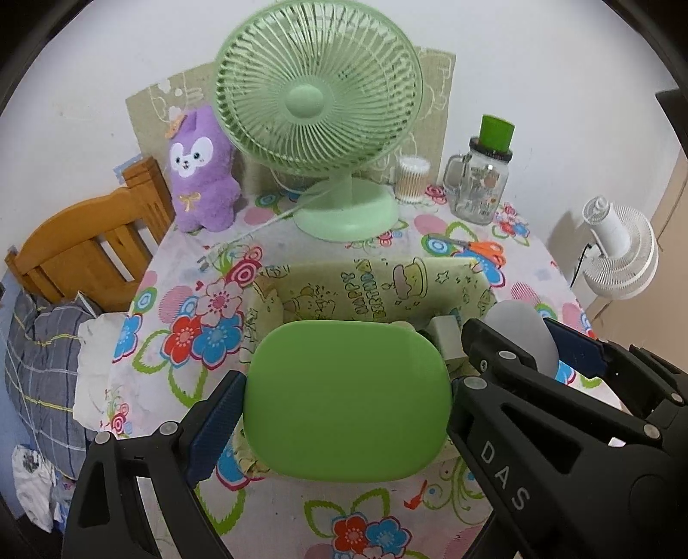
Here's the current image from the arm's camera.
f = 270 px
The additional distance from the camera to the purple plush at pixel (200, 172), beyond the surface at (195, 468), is 272 millimeters.
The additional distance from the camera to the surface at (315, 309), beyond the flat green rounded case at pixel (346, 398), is 147 millimeters.
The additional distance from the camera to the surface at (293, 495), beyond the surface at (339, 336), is 69 millimeters.
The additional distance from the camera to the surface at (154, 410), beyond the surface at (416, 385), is 120 millimeters.
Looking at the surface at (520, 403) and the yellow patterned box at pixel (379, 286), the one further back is the yellow patterned box at pixel (379, 286).
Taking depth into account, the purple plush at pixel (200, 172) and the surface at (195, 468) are 414 millimeters apart.
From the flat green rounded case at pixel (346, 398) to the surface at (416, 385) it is 30 millimeters.
